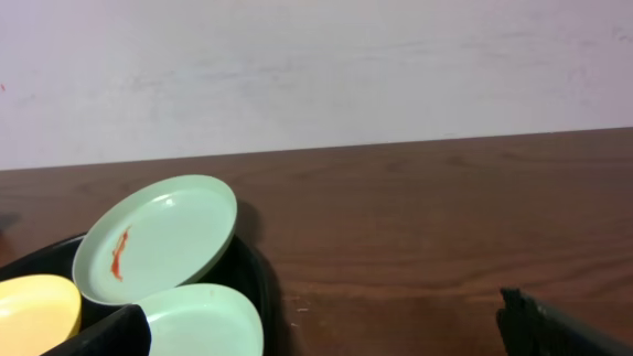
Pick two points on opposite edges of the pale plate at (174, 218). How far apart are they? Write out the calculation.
Actual size ≈ 17.9 cm
Edge pixels: (73, 266), (236, 211)
Size in the image = sqrt((236 - 73)^2 + (266 - 211)^2) = 172 px
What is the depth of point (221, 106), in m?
0.61
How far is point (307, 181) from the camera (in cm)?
52.3
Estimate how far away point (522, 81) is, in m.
0.52
